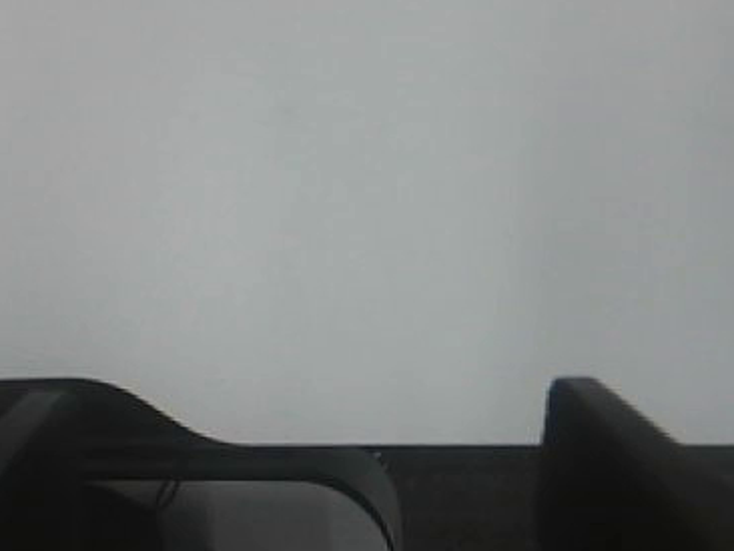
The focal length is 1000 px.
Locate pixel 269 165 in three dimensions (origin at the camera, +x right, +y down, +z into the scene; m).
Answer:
(-0.033, -0.037, 0.337)

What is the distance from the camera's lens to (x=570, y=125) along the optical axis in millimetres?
326

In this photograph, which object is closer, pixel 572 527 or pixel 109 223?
pixel 572 527

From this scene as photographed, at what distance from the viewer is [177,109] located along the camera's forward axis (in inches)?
13.31

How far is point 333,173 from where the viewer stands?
335 millimetres

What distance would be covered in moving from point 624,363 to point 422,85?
0.364 ft

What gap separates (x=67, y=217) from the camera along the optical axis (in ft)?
1.14

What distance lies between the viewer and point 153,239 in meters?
0.34

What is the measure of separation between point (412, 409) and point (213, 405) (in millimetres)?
68

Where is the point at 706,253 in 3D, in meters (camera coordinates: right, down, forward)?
(0.107, -0.007, 0.326)

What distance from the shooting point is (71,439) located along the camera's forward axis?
11.3 cm

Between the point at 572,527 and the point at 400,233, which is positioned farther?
the point at 400,233

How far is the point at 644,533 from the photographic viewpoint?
95mm

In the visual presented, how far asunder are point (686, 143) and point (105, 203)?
0.19 meters

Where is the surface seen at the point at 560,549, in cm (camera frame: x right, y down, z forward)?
(2.1, 3.0, 11.7)

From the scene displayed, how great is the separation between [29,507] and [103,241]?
25.6 cm

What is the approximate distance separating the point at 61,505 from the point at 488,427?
0.792ft

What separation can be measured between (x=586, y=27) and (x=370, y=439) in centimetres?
15.3

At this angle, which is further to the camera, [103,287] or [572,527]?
[103,287]

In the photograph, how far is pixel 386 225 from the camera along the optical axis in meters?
0.34

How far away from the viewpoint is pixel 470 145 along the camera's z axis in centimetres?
33.0
